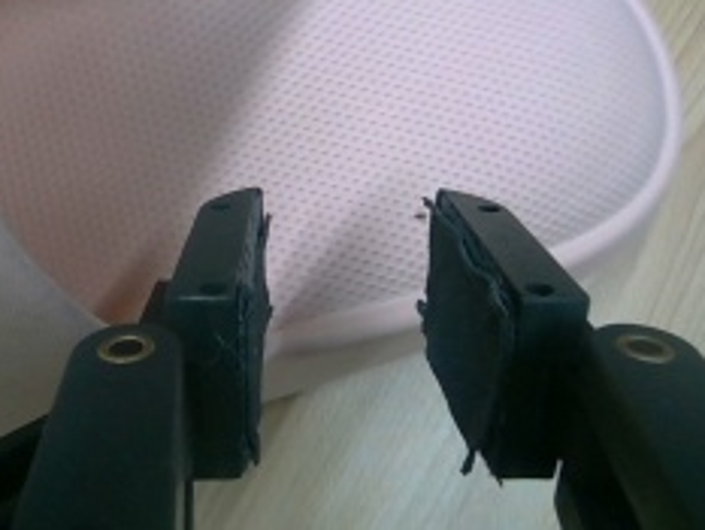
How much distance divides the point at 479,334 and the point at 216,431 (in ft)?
0.122

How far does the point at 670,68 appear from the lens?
17.8 centimetres

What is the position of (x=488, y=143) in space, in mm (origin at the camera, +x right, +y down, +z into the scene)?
(31, -28, 152)

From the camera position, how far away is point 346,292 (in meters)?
0.136

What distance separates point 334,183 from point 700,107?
108 millimetres

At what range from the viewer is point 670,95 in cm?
17.5

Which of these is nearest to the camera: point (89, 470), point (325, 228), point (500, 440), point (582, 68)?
point (89, 470)

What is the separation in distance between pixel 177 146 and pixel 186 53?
0.024 metres

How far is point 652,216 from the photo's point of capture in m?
0.169

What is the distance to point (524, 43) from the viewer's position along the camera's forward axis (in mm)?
160

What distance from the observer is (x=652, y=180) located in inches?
6.54

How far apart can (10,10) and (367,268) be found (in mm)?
105

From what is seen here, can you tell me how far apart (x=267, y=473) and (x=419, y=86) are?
93 mm

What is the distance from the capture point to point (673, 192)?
174mm

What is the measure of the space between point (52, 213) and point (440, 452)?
0.100 meters

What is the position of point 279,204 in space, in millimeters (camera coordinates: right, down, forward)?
(-16, -13, 140)

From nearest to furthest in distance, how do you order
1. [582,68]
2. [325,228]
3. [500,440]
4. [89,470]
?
[89,470], [500,440], [325,228], [582,68]

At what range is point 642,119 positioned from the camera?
0.548 ft

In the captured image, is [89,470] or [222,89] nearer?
[89,470]

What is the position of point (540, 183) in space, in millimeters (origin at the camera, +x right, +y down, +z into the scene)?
(42, -19, 152)

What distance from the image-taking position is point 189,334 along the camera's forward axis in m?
0.078
